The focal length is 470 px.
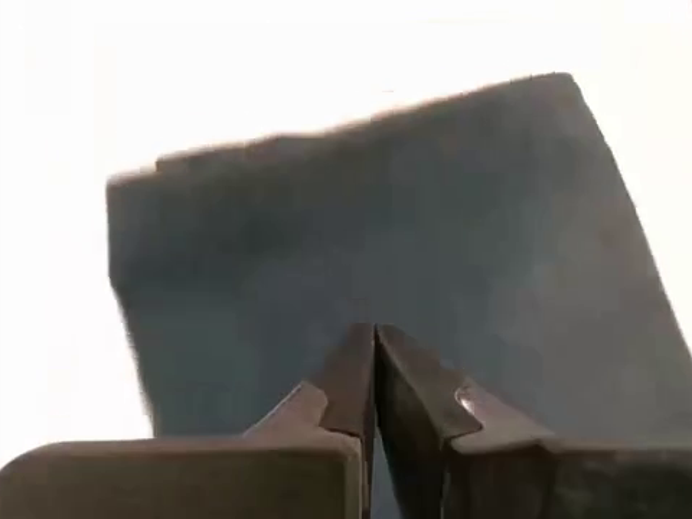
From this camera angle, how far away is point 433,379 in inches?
2.95

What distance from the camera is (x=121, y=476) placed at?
0.035 metres

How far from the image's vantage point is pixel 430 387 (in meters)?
0.073

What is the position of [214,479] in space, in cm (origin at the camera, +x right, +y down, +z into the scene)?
(-1.0, 1.7, 3.5)

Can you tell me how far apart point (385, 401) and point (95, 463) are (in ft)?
0.197

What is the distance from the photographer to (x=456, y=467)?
55mm

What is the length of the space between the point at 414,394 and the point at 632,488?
37 mm

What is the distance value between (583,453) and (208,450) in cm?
2.8

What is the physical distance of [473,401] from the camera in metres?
0.068

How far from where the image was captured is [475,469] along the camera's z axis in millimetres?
49

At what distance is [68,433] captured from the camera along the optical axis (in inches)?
6.92

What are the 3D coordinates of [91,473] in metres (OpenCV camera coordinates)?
(-0.019, 0.016, 0.034)

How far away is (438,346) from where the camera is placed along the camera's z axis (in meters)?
0.241

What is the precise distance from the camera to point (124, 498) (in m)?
0.035

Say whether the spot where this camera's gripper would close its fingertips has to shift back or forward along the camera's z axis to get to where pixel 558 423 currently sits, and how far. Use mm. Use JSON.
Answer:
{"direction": "forward", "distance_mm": 146}

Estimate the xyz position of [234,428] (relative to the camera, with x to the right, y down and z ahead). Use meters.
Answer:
(-0.048, 0.072, 0.195)

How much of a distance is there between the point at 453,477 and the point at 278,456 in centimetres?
3.0

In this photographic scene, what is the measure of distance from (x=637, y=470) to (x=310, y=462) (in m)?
0.025

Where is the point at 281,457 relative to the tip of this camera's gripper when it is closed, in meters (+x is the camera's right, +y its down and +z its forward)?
(-0.011, -0.006, -0.075)

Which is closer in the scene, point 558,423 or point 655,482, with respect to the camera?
point 655,482

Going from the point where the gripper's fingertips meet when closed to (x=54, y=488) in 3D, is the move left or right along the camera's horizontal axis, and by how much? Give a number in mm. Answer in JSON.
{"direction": "left", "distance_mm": 28}

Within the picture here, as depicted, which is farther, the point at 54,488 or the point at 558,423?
the point at 558,423

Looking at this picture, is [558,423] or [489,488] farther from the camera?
[558,423]

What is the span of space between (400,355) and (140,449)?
5.7 cm

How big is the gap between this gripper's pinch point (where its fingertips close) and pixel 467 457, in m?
0.058
